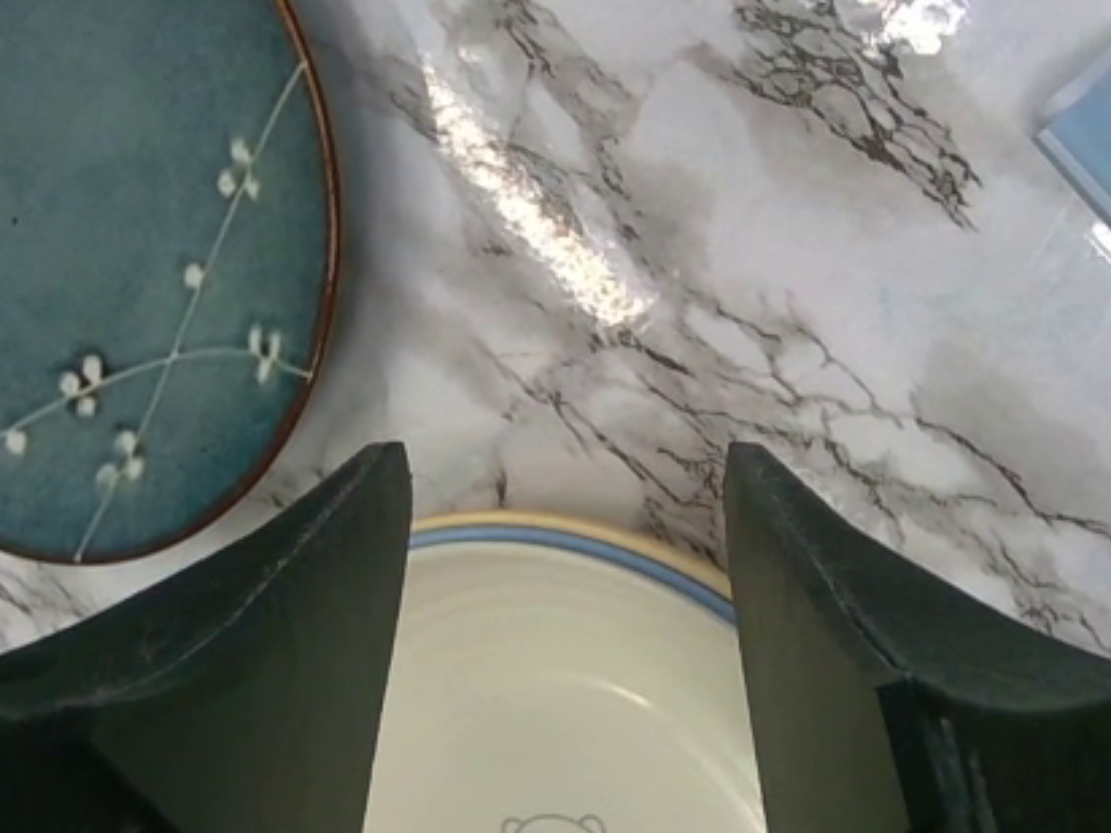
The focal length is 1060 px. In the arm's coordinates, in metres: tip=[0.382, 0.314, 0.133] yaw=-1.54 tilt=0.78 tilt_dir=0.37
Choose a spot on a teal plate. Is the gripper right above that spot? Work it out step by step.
Teal plate: at (39, 160)
Where the gripper would land: (730, 343)
Gap right in the image ~ -0.202 m
Gap up in the image ~ 0.047 m
Image right, in the arm's axes = (cos(yaw), sin(yaw)) = (cos(-1.54), sin(-1.54)) = (0.031, -1.000)
Image up, in the arm's axes = (-sin(yaw), cos(yaw)) = (1.000, 0.031)
Move = gap right * image right + gap up * image up = -0.202 * (0.031, -1.000) + 0.047 * (1.000, 0.031) = (0.041, 0.203) m
Goal = tip + move = (0.382, 0.314) + (0.041, 0.203) = (0.423, 0.517) m
Length of the move = sqrt(0.041**2 + 0.203**2) = 0.207 m
Lined up (within 0.02 m)? 0.207 >= 0.02, so no
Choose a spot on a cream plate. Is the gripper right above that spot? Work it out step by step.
Cream plate: at (564, 820)
Where the gripper would land: (730, 343)
Gap right in the image ~ -0.039 m
Gap up in the image ~ -0.123 m
Image right, in the arm's axes = (cos(yaw), sin(yaw)) = (cos(-1.54), sin(-1.54)) = (0.031, -1.000)
Image up, in the arm's axes = (-sin(yaw), cos(yaw)) = (1.000, 0.031)
Move = gap right * image right + gap up * image up = -0.039 * (0.031, -1.000) + (-0.123) * (1.000, 0.031) = (-0.124, 0.035) m
Goal = tip + move = (0.382, 0.314) + (-0.124, 0.035) = (0.258, 0.349) m
Length of the move = sqrt((-0.124)**2 + 0.035**2) = 0.129 m
Lined up (within 0.02 m)? 0.129 >= 0.02, so no
